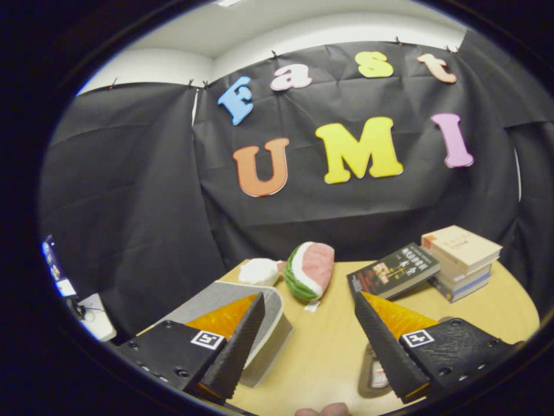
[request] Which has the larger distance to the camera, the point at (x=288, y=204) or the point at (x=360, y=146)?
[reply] point at (x=288, y=204)
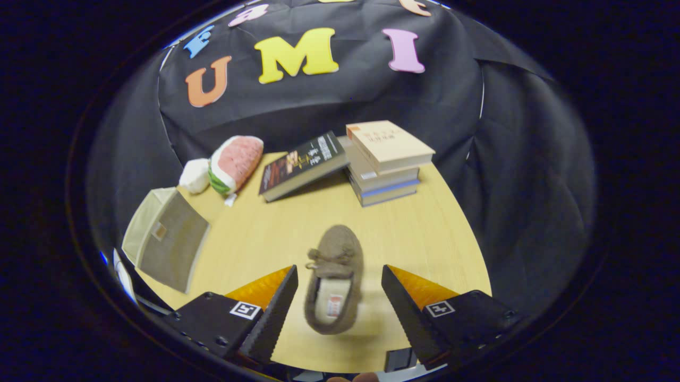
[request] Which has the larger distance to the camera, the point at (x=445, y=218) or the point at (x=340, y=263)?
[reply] point at (x=445, y=218)
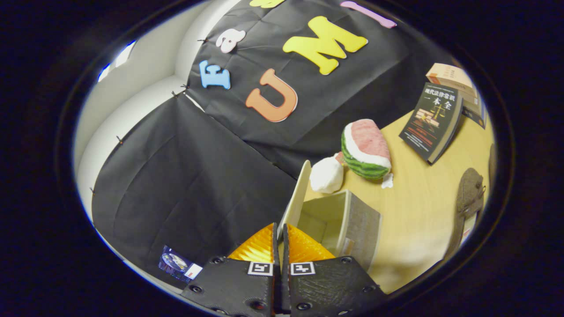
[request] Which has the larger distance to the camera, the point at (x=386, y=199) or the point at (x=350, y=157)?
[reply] point at (x=350, y=157)
